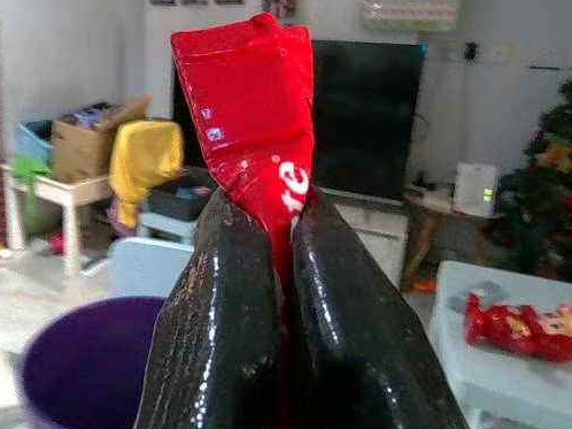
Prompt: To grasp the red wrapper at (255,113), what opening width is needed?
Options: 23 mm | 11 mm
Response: 23 mm

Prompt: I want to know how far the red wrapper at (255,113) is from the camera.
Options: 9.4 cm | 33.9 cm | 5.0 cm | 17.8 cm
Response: 9.4 cm

